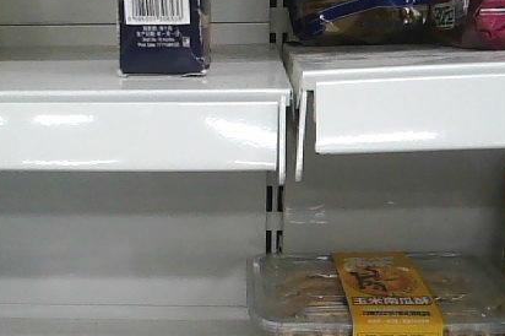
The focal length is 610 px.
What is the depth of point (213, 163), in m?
0.255
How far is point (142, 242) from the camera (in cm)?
65.9
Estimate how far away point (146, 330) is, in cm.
67.2
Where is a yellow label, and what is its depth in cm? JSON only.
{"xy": [396, 316], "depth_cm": 49.7}
